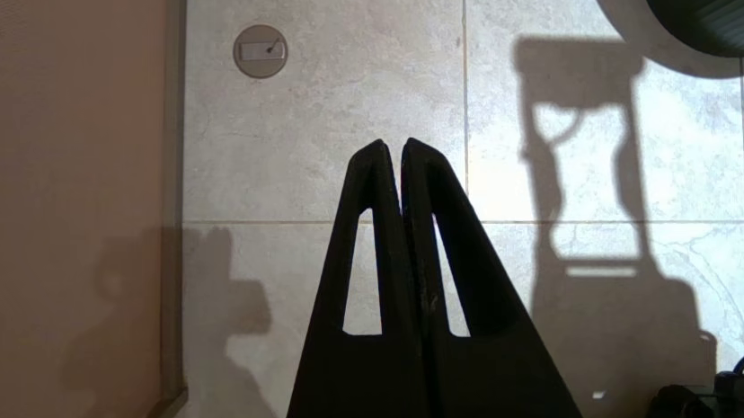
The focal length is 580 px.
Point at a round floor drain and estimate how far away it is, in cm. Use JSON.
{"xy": [261, 43], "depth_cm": 63.0}
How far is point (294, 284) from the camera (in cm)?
61.6
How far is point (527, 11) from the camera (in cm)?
63.4
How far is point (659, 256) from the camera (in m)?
0.61
